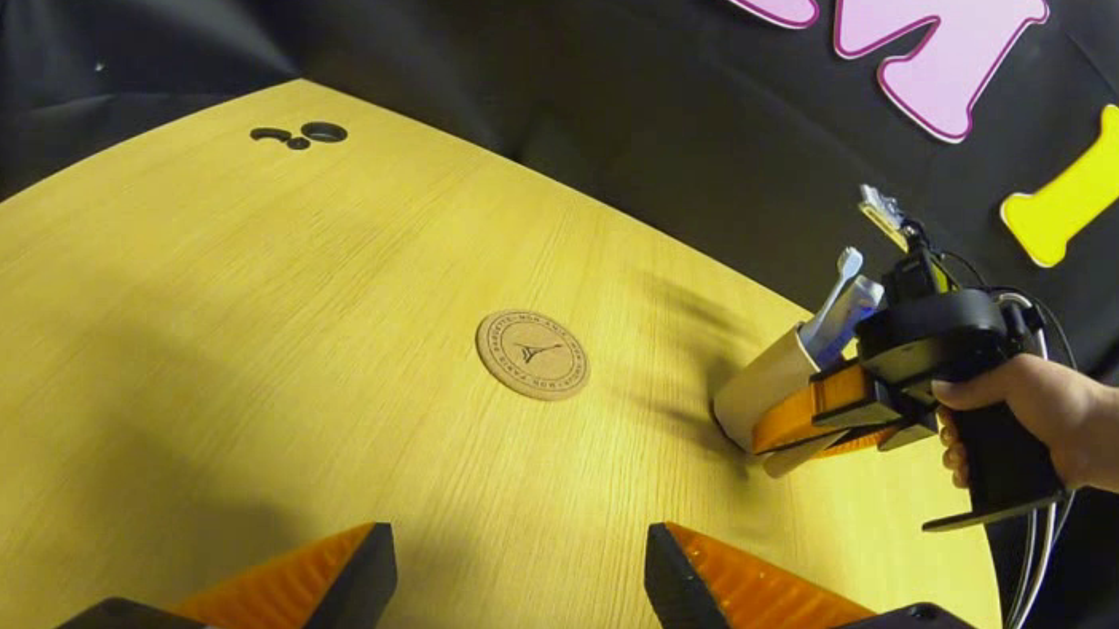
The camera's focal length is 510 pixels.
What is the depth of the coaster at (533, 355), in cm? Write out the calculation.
Physical size ≈ 8.9 cm
Opposite edges: (479, 328), (586, 381)
Apparent size = √((586 − 479)² + (381 − 328)²) = 119 px
Distance = focal length × physical size / apparent size = 510 × 8.9 / 119 = 38.1 cm
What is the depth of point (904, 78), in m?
0.38
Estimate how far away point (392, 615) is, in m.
0.19
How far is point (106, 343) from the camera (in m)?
0.22
